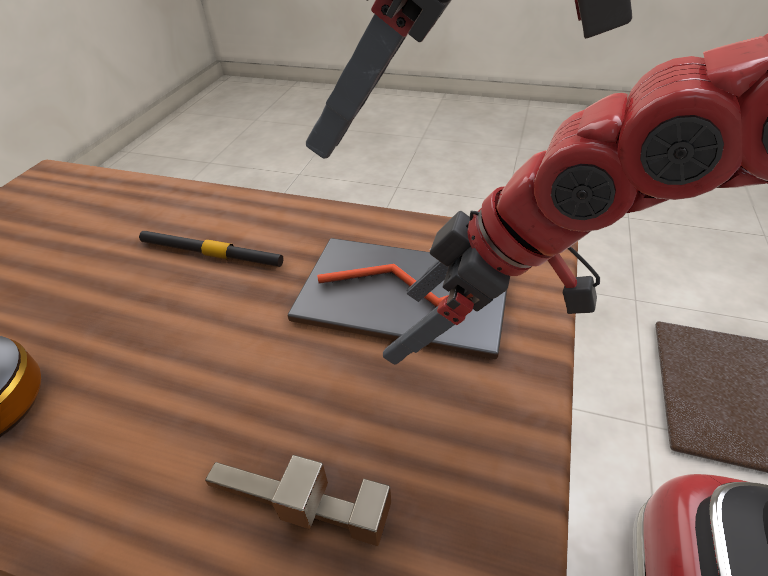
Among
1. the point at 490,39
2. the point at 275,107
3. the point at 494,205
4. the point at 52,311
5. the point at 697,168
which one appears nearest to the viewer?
the point at 697,168

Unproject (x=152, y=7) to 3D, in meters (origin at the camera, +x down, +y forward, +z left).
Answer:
(-1.569, 2.736, 1.295)

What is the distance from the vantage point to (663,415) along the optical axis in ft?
4.51

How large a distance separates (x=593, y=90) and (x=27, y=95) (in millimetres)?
2830

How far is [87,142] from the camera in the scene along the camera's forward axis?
2.49 metres

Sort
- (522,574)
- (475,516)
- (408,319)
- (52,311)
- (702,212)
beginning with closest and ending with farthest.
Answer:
(522,574) < (475,516) < (408,319) < (52,311) < (702,212)

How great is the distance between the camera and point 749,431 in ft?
4.28

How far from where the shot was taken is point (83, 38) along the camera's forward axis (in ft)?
7.76

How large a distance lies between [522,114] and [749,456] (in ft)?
6.81

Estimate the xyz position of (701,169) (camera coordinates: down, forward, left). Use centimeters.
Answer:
(-6.7, 27.8, -18.0)

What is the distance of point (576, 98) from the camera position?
2.81 metres

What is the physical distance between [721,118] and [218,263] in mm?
611

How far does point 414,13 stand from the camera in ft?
0.78

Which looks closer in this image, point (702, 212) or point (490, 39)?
point (702, 212)

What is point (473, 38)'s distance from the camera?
277.8 centimetres

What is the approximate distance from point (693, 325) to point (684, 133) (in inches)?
62.93

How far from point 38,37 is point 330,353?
2.45 m

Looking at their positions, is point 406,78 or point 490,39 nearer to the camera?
point 490,39

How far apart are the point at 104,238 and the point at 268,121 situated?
2.27 metres

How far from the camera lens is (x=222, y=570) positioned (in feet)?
1.35

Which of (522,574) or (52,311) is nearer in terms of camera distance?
(522,574)

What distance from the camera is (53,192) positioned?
860mm

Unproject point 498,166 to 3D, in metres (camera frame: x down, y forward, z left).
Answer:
(-0.590, 2.374, -0.556)
